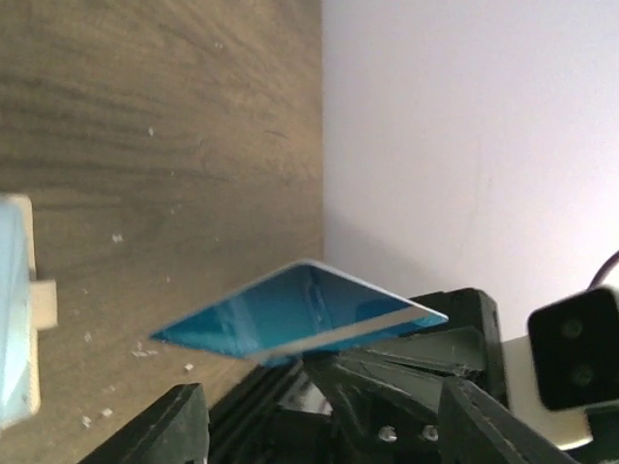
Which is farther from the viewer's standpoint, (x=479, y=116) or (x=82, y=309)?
(x=479, y=116)

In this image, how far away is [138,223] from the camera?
0.301 m

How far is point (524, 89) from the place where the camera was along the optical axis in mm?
689

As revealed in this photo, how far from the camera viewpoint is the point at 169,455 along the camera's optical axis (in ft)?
0.254

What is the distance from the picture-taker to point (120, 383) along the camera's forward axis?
28.6cm

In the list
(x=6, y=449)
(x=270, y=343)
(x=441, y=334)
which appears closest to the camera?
(x=270, y=343)

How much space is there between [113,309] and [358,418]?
16.9cm

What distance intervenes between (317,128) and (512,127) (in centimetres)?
29.9

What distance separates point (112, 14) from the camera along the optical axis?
276 mm

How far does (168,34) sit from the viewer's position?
33.1 centimetres

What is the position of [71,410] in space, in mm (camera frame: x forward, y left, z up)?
(248, 129, -97)

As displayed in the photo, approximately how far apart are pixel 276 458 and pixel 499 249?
46.4cm

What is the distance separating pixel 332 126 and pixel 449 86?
19.5cm

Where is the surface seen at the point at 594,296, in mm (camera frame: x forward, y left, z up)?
(166, -106, -24)

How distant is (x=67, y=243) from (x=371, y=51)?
24.67 inches

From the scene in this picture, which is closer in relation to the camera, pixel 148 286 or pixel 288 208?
pixel 148 286

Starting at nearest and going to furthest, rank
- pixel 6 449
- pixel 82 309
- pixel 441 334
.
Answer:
pixel 441 334
pixel 6 449
pixel 82 309

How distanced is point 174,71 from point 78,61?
94mm

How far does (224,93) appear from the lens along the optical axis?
415 mm

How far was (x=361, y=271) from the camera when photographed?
77.8cm

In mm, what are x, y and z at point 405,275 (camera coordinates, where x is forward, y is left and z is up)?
(759, -160, -72)

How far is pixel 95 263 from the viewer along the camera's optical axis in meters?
0.266

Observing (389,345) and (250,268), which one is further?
(250,268)
